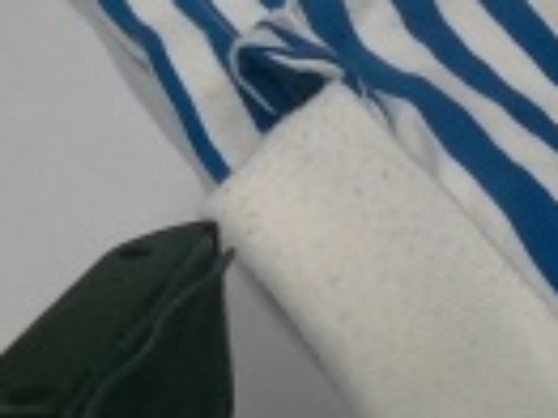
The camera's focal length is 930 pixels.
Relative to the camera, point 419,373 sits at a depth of 12 centimetres.
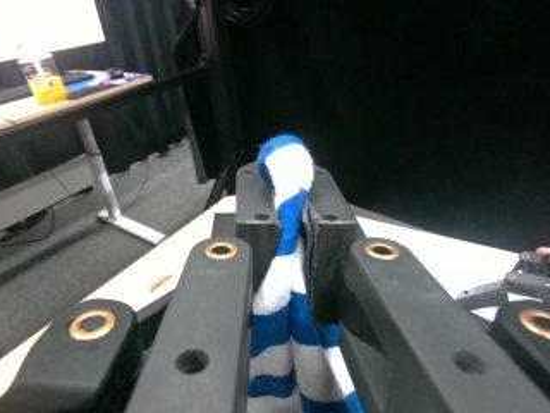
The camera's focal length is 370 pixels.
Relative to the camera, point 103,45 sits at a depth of 200 centimetres.
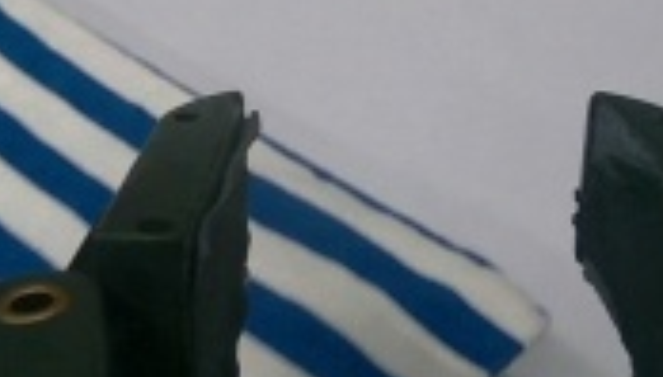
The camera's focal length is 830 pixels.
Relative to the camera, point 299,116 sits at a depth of 20 centimetres.
